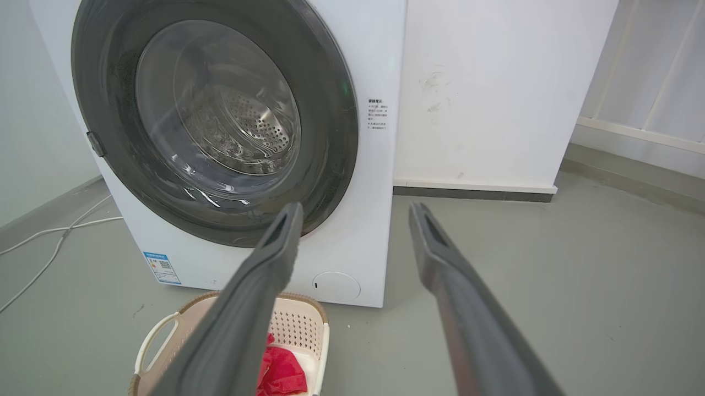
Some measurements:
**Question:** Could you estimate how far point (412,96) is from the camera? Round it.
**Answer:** 94cm, roughly.

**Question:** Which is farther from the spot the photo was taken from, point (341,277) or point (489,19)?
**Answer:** I think point (489,19).

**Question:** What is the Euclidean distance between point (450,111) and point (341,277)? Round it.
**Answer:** Around 70cm, point to point.

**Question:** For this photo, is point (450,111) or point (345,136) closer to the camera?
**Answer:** Point (345,136) sits closer.

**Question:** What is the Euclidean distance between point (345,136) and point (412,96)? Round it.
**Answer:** 64cm

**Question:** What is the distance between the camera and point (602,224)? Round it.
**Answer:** 96cm or so.

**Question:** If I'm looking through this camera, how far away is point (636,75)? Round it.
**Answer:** I'd say 105cm.

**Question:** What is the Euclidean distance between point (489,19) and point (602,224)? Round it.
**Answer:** I get 83cm.

